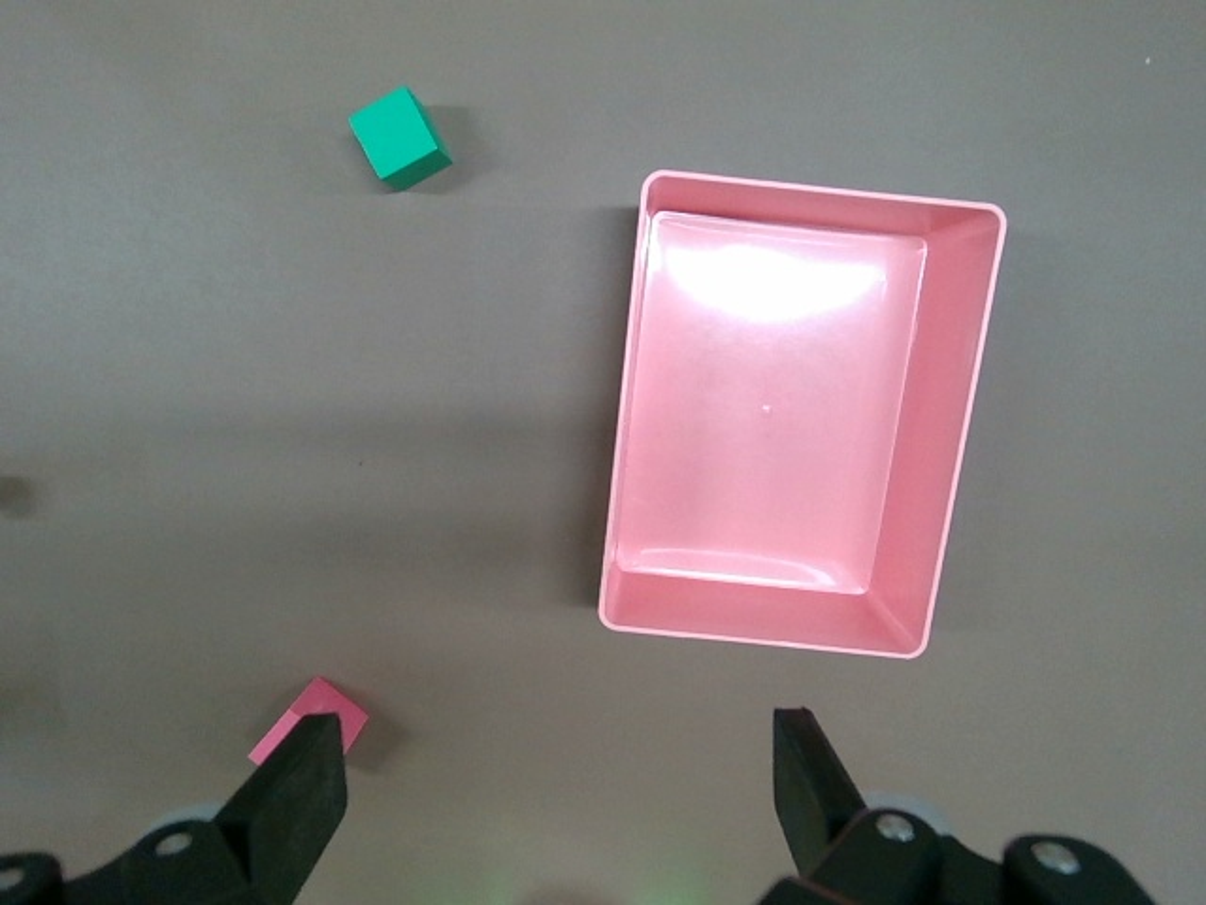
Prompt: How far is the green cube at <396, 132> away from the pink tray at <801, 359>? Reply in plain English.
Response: It comes to 35.4 cm.

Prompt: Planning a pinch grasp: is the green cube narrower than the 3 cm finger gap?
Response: no

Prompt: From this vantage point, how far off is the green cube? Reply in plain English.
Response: About 52.5 cm.

